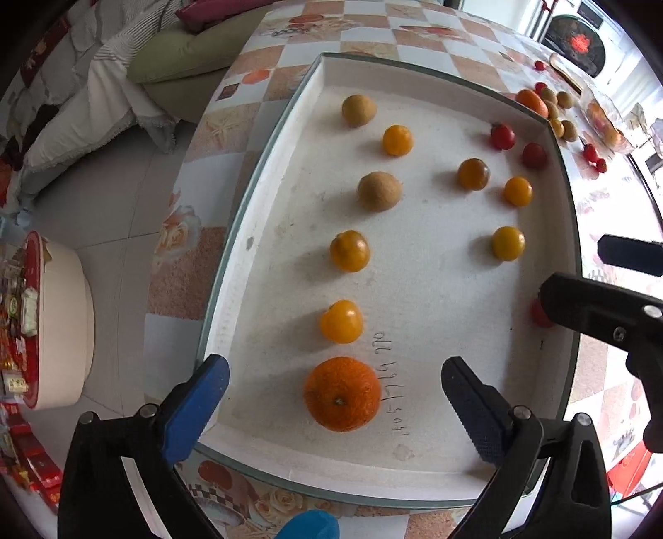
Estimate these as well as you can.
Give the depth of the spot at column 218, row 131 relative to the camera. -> 0.175m.
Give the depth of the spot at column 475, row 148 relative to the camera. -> 0.157m.
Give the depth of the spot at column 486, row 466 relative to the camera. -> 0.115m.
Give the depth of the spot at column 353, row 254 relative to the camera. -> 0.126m.
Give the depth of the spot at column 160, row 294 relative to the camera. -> 0.151m.
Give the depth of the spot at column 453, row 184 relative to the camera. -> 0.151m.
